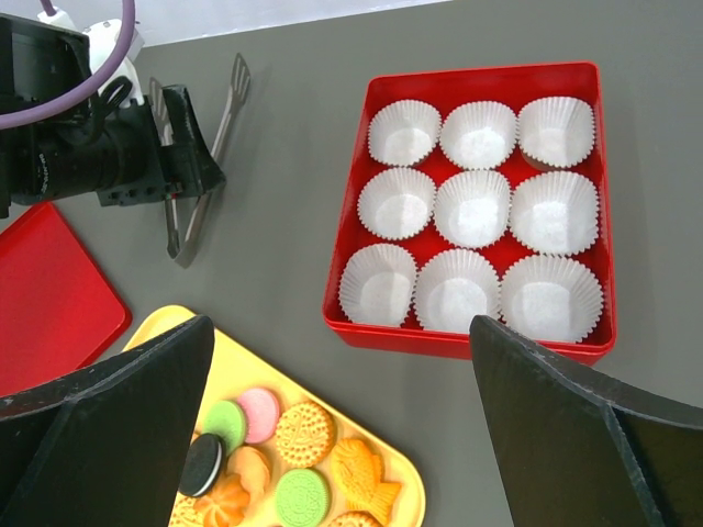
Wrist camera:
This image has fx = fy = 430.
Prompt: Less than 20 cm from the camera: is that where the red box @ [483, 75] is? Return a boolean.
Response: False

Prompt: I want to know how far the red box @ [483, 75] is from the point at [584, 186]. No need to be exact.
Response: Around 14 cm

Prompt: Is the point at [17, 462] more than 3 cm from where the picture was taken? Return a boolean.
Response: True

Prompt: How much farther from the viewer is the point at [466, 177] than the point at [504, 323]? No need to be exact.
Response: Around 6 cm

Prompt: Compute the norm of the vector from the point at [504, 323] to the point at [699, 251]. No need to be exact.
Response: Around 16 cm

